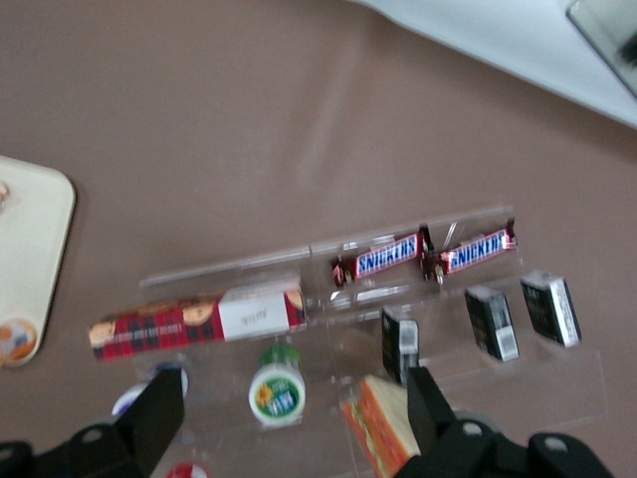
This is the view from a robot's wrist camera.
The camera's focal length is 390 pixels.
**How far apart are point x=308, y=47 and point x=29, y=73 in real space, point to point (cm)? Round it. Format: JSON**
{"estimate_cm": 37}

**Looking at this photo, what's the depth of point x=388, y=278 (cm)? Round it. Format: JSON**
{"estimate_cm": 54}

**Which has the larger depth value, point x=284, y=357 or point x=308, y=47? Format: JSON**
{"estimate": "point x=308, y=47"}

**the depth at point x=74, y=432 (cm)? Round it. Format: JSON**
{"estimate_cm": 53}

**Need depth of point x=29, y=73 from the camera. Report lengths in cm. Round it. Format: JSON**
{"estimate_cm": 50}

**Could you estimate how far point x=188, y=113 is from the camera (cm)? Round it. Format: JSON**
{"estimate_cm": 52}

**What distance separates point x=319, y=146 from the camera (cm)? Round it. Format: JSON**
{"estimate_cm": 53}

